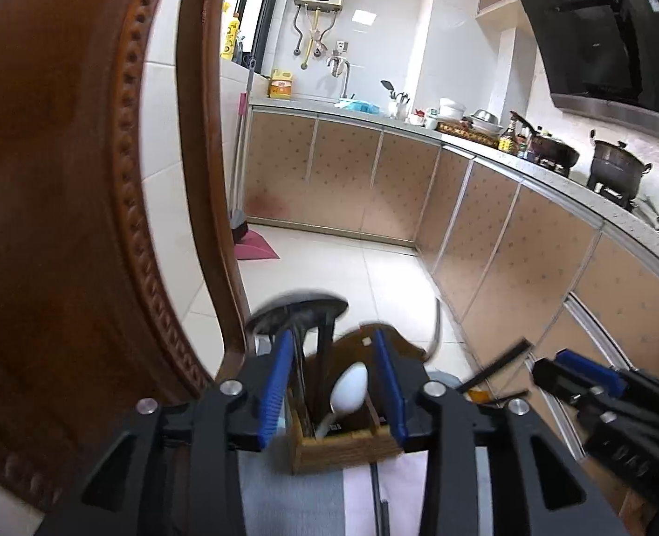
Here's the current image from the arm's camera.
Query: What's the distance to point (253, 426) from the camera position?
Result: Point (253, 426) sits about 6.4 centimeters away.
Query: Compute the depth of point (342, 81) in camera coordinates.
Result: Its depth is about 179.2 centimeters.
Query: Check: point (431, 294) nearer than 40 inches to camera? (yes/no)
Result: No.
